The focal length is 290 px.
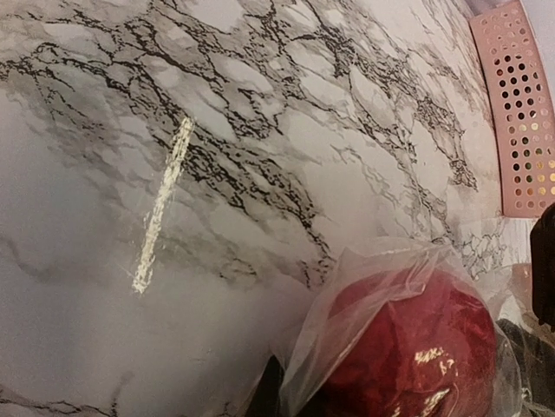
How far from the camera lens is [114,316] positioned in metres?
0.073

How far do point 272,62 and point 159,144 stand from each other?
0.056m

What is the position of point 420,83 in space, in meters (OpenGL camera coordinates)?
(0.095, 0.090, -0.173)

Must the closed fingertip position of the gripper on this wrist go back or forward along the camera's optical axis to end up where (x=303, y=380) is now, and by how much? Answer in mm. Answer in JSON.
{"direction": "back", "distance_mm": 20}

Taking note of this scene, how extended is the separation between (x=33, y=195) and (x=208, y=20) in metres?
0.083

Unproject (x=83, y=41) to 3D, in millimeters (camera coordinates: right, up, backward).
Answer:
(-62, 54, -66)

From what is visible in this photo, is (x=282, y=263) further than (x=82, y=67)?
Yes

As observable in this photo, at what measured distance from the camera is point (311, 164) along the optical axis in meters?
0.115

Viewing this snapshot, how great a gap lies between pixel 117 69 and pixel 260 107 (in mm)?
52

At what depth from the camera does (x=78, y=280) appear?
6.7 cm

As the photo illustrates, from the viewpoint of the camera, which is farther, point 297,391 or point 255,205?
point 255,205

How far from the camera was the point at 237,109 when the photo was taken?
0.318 feet

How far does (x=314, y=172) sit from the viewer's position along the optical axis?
116 millimetres

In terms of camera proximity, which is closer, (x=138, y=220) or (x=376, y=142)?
(x=138, y=220)

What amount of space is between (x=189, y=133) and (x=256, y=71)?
0.037 meters

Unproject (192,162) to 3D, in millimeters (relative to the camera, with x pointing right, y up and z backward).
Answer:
(-28, 16, -88)

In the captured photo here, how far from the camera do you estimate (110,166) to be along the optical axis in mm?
74

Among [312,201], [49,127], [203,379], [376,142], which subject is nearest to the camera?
[49,127]

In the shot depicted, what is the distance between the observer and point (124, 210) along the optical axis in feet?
0.249

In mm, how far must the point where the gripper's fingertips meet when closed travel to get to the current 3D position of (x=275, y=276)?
33

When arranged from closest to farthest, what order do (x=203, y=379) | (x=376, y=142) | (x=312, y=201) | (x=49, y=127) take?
(x=49, y=127) < (x=203, y=379) < (x=312, y=201) < (x=376, y=142)

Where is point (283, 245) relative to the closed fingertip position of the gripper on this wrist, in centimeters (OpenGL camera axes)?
(-0.1, 4.2, -1.4)

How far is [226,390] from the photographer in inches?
3.61

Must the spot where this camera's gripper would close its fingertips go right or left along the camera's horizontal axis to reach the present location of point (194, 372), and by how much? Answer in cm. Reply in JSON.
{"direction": "left", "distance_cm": 3.1}

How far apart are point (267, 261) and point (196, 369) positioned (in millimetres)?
46

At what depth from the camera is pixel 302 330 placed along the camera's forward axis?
0.108m

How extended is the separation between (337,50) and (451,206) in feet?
0.455
